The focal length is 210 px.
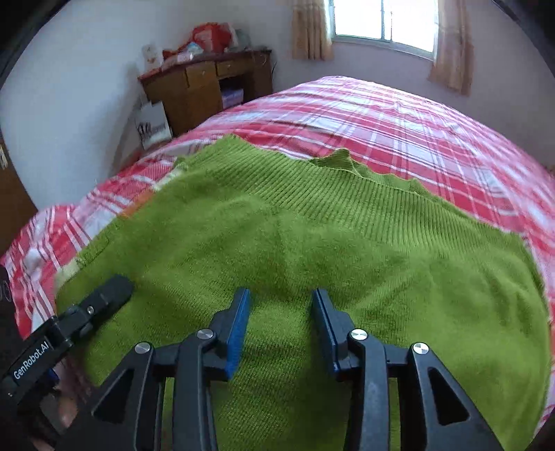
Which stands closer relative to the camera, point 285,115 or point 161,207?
point 161,207

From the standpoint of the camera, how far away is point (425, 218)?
162mm

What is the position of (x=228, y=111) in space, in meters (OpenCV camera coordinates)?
(-0.121, -0.303, 0.432)

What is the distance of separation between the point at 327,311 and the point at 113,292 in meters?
0.131

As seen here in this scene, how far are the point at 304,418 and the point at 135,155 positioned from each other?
191.1 centimetres

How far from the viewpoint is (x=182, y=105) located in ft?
3.778

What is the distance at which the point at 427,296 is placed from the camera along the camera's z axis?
10.9 cm

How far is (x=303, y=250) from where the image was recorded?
0.137 meters

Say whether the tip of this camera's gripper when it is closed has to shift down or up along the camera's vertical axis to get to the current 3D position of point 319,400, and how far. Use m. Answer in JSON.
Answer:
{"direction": "down", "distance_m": 0.039}

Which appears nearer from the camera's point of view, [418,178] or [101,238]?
[101,238]

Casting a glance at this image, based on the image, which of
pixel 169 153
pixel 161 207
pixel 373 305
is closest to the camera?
pixel 373 305

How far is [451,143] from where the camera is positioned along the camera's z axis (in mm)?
309

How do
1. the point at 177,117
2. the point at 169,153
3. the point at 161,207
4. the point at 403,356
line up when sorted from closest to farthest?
1. the point at 403,356
2. the point at 161,207
3. the point at 169,153
4. the point at 177,117

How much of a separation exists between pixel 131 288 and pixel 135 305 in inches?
0.53

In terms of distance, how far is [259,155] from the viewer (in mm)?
208

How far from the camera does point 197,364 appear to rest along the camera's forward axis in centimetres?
5.8

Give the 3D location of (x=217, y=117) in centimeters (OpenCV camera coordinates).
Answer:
(-13.9, -27.5, 41.2)

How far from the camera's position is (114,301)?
4.06 inches

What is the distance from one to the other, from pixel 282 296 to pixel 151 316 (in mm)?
82

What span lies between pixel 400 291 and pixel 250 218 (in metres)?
0.116

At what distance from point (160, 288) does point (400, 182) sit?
24.8cm

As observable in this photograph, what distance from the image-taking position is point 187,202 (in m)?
0.161

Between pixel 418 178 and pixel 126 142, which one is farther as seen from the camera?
pixel 126 142

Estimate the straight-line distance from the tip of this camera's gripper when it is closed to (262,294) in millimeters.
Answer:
15

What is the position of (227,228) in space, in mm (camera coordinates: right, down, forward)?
(-37, -7, 150)

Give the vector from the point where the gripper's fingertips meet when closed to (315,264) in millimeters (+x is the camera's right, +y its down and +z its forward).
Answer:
(22, -20, 2)

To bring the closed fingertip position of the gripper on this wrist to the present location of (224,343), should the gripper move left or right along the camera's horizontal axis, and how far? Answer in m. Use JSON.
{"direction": "left", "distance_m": 0.021}
